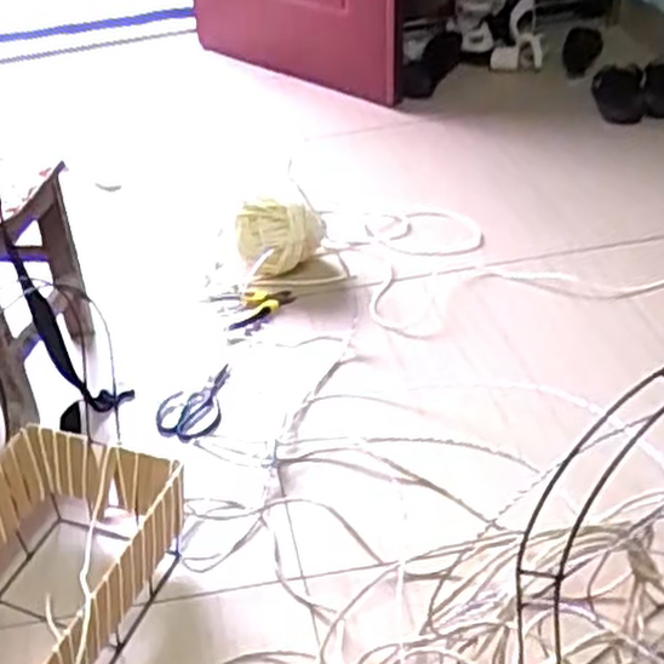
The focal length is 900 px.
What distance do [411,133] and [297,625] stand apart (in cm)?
133.9

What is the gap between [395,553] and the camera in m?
1.14

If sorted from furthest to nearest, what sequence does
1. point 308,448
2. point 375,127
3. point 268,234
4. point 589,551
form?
point 375,127, point 268,234, point 308,448, point 589,551

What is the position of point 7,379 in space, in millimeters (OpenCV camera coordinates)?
(-452, 66, 1225)

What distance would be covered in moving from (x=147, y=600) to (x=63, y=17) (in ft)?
6.99

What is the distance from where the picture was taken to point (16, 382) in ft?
4.06

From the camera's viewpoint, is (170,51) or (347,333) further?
(170,51)

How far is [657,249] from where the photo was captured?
161.0 centimetres

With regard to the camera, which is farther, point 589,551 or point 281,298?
point 281,298

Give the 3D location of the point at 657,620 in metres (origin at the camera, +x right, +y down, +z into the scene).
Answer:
(0.358, 0.320, 1.007)

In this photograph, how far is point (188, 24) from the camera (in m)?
2.49

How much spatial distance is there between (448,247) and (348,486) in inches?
23.60

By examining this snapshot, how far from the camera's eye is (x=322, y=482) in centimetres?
121.1

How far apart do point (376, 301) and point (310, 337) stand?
12.8 centimetres

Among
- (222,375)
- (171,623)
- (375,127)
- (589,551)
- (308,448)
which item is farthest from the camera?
(375,127)

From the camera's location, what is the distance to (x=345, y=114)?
83.15 inches

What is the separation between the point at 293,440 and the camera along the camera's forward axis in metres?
1.26

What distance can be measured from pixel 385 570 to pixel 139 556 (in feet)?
0.94

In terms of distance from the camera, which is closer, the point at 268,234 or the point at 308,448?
the point at 308,448

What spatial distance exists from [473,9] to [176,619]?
1.73 meters

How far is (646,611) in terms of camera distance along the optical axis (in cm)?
101.2

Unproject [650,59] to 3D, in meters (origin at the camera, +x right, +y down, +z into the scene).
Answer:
(0.743, -0.634, 2.293)

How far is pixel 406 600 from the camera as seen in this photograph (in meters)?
1.06
